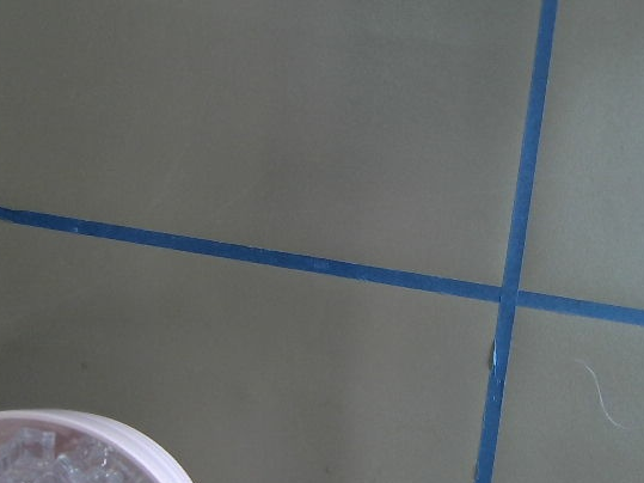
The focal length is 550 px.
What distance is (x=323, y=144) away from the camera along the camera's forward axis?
1.200 feet

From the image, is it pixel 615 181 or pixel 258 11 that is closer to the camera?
pixel 615 181

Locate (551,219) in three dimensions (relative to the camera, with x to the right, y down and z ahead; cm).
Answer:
(14.7, -1.4, 35.1)

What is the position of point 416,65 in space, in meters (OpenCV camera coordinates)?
(0.063, -0.117, 0.364)

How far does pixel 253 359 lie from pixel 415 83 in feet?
0.689

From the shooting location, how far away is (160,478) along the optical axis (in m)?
0.266

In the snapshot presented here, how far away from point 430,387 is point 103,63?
0.310m

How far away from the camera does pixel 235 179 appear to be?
369mm

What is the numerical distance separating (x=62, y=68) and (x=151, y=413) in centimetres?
24.3

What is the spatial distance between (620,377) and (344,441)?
17.6cm

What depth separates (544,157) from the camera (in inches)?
13.94

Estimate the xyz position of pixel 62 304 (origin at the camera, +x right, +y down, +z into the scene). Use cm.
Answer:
(-17.3, 4.2, 37.3)

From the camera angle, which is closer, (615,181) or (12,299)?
(615,181)

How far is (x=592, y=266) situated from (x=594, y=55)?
13.7 cm

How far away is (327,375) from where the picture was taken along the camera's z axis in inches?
14.01

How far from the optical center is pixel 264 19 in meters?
0.375

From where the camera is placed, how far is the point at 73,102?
381mm

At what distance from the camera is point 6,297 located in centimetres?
37.6

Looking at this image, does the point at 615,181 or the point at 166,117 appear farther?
the point at 166,117

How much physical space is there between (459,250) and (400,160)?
69 millimetres

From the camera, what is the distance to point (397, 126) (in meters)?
0.363
